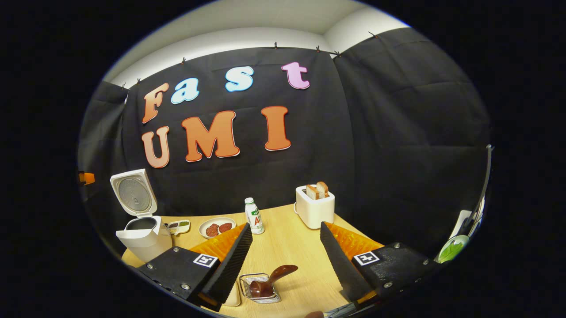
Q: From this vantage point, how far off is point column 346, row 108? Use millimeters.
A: 906 mm
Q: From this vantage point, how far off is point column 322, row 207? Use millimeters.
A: 485 mm
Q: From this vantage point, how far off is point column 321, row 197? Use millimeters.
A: 509 mm
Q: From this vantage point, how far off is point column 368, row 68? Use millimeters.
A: 623 mm
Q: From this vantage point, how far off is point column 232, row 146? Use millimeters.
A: 795 mm
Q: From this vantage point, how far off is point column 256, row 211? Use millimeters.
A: 527 mm
